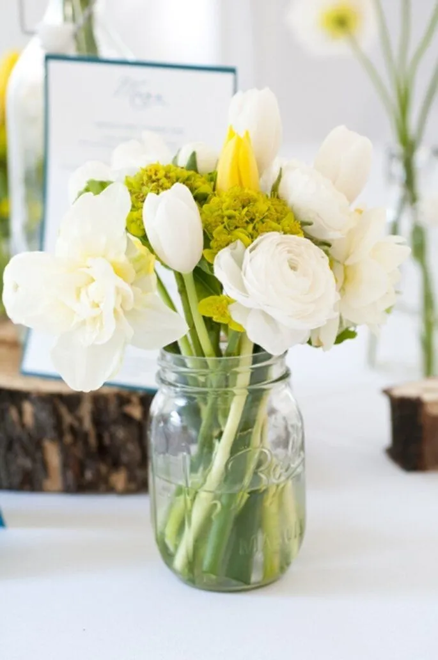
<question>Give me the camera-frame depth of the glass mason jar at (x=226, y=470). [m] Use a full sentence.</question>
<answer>The camera is separated from the glass mason jar at (x=226, y=470) by 0.651 meters.</answer>
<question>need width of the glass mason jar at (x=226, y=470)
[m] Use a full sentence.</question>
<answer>A gripper closing on the glass mason jar at (x=226, y=470) needs an opening of about 0.083 meters.</answer>
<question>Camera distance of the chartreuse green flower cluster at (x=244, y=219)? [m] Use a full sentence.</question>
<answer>The range from the camera to the chartreuse green flower cluster at (x=244, y=219) is 0.589 meters.</answer>
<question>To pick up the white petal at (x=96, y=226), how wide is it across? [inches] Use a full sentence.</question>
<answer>The real width of the white petal at (x=96, y=226) is roughly 1.7 inches.</answer>
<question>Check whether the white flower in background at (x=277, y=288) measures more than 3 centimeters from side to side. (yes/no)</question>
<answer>Yes.</answer>
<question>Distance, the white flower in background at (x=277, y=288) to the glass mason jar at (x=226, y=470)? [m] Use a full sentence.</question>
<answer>The glass mason jar at (x=226, y=470) lies at a distance from the white flower in background at (x=277, y=288) of about 0.128 meters.</answer>
